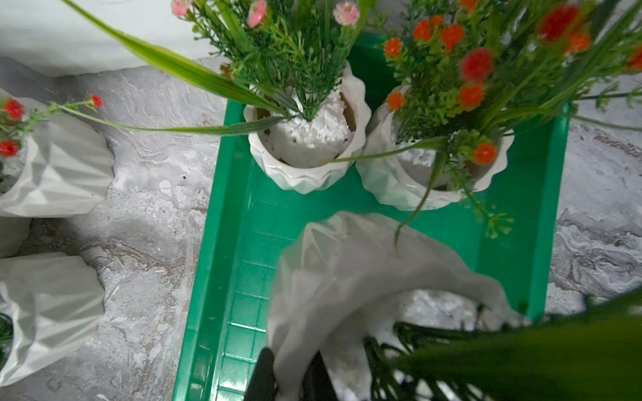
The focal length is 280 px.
The spot at pixel [135, 244] appears at a camera distance of 25.2 centimetres.
The vector from the spot at pixel [613, 130] to the spot at pixel [588, 28] has a length of 25.6 centimetres.
The spot at pixel [135, 244] and the spot at pixel [261, 8] sit about 23.4 centimetres from each other.
As far as I can tell, the spot at pixel [613, 130] is 30.0 centimetres from the camera.
The 3D distance between the spot at pixel [183, 250] and the spot at pixel [72, 183] comes to 10.2 centimetres.
The estimated depth of the spot at pixel [183, 250] from the camera is 25.5 centimetres.
The z-distance from the camera to the spot at pixel [588, 28] is 11.6 centimetres.
Of the spot at pixel [261, 8] and the spot at pixel [612, 280], the more remote from the camera is the spot at pixel [612, 280].
